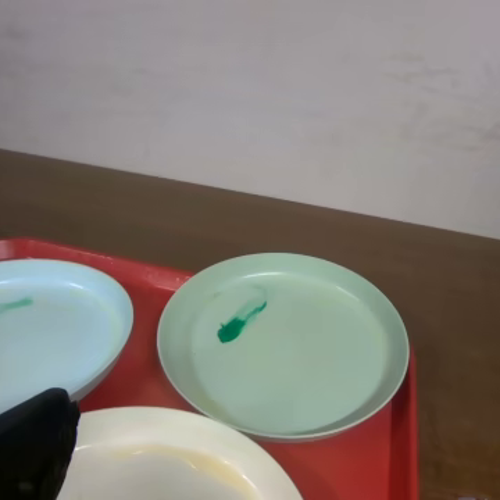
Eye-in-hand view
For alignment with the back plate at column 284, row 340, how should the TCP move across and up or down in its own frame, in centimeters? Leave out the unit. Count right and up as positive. (-0.4, -14.4)
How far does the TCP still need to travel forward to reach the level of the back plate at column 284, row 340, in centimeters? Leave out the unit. 22.3
